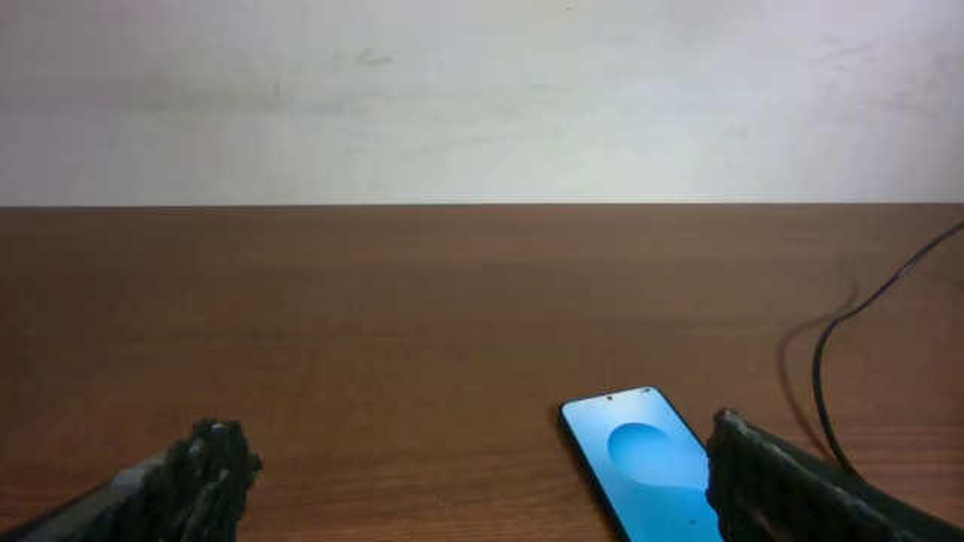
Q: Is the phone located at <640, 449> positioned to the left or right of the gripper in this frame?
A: Hmm, right.
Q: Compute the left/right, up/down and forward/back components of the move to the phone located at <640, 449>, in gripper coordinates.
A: Move the gripper 97 mm to the right, 156 mm down and 149 mm forward.
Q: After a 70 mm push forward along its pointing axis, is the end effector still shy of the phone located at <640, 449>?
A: yes
